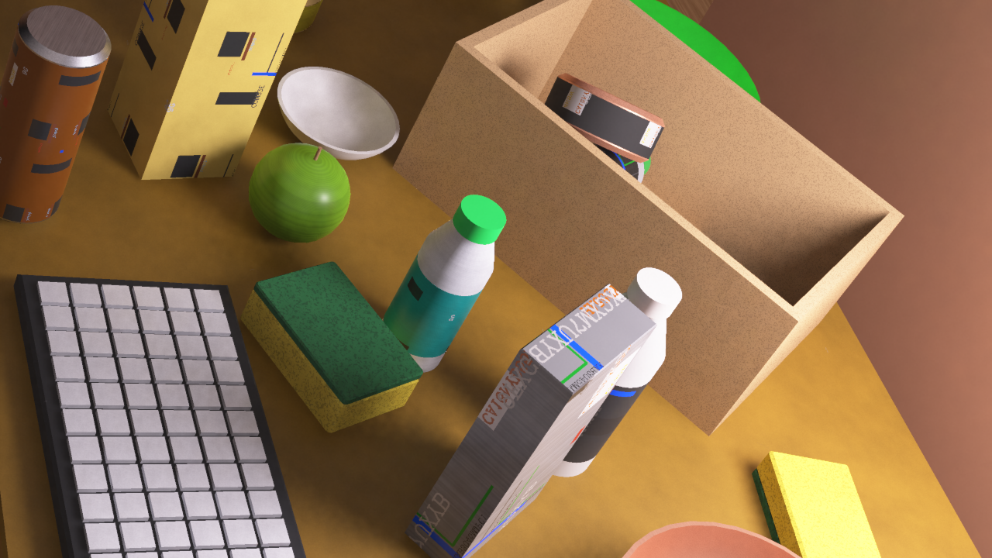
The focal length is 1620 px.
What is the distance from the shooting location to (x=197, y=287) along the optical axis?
998mm

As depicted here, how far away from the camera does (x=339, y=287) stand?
102.1 centimetres

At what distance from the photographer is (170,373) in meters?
0.936

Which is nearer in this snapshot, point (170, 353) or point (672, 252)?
point (170, 353)

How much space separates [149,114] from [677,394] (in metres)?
0.403

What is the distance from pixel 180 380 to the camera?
935 millimetres

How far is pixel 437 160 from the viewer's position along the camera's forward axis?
1161mm

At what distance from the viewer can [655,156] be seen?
4.224 ft

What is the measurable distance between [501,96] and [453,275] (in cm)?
17.4

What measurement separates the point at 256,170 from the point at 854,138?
636 mm

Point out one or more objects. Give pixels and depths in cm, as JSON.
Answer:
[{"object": "bottle", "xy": [446, 280], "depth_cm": 99.3}]

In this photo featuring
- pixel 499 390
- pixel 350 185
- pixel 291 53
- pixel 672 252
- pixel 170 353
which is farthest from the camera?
pixel 291 53

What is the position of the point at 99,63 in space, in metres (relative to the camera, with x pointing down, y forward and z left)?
(-0.122, 0.923, 0.226)

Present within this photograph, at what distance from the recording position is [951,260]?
1356 millimetres

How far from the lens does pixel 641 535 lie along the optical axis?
102.7cm

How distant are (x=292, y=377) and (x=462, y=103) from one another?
0.252 m

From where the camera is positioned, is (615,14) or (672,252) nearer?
(672,252)

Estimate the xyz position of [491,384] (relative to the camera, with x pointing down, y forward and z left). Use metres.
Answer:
(0.069, 1.069, 0.003)
